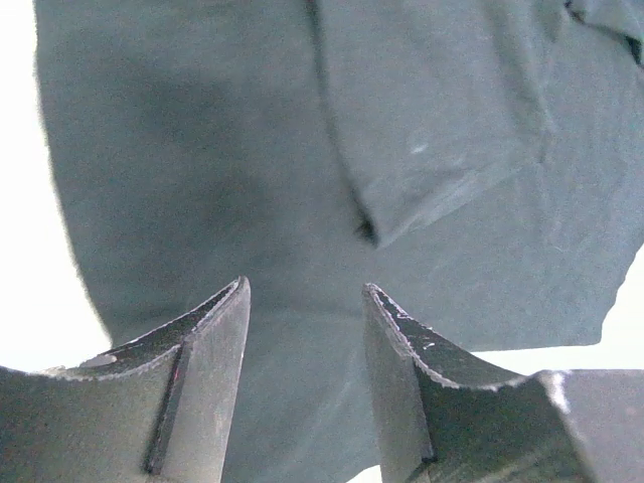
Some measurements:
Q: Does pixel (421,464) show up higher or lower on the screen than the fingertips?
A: lower
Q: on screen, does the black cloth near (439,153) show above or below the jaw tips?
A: above
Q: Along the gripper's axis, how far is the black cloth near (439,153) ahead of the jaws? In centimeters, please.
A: 14.0 centimeters
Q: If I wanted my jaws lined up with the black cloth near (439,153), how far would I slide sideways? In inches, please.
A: right by 3.4 inches
